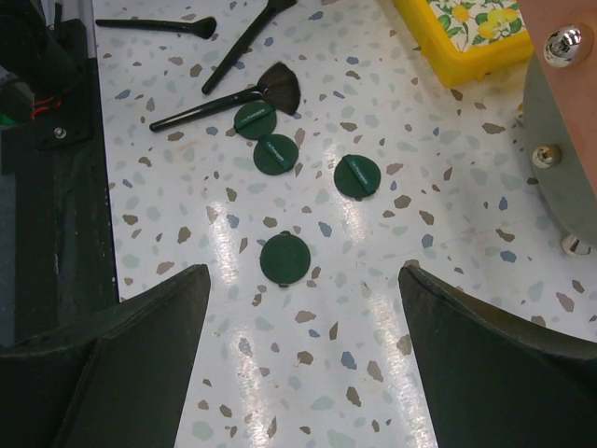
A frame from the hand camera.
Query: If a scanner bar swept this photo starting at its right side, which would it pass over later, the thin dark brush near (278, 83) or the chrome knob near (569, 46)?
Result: the thin dark brush
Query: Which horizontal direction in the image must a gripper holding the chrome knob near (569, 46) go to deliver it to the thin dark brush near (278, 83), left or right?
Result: left
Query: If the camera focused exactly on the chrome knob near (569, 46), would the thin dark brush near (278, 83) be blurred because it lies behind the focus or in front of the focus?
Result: behind the focus
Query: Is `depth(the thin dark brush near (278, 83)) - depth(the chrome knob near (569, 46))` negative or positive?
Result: positive
